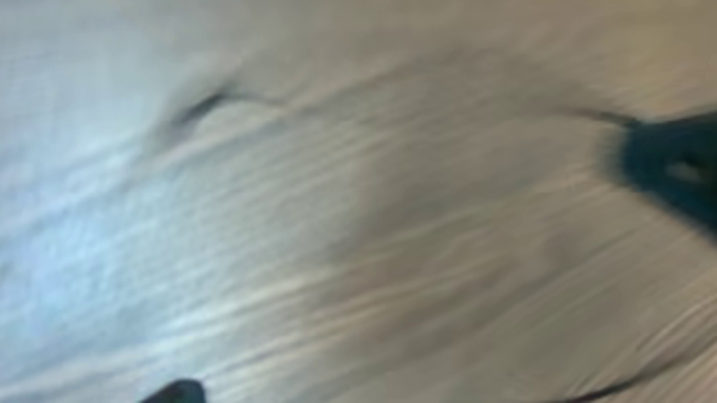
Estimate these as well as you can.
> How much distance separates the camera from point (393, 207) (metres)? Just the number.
0.528
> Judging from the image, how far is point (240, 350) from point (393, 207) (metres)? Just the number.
0.141
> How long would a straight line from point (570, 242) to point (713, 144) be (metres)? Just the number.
0.364
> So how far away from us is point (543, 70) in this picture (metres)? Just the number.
0.609
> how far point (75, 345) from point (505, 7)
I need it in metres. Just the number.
0.402
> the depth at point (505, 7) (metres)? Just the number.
0.600
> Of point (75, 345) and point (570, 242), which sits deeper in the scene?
point (570, 242)
